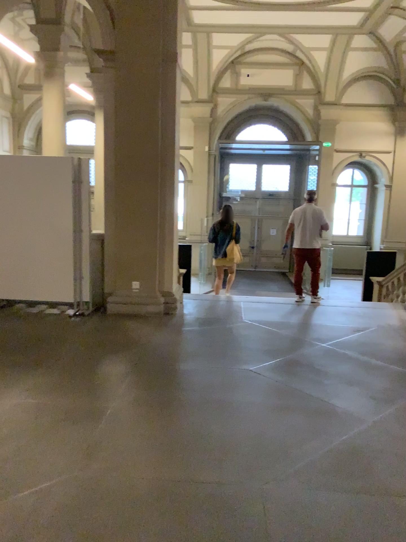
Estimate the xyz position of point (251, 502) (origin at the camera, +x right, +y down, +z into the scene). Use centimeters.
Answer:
(24, 116, 225)

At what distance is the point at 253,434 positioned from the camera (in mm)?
2902

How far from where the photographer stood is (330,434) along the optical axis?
9.63 ft

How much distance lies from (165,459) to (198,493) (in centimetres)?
35

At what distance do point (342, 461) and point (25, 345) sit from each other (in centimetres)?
310

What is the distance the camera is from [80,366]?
3.93 meters

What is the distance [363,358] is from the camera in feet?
14.2

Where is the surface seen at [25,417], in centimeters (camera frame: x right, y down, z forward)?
(-120, 99, 303)

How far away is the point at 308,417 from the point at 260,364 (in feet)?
3.38

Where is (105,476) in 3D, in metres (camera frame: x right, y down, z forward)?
(-0.53, 1.12, 2.43)

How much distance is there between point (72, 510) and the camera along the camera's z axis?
216 centimetres

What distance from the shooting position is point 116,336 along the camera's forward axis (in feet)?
15.8

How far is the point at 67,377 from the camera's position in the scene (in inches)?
146

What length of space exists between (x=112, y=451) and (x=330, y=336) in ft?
10.00

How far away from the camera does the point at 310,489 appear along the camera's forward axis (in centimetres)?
238

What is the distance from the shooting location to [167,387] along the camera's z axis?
357 centimetres
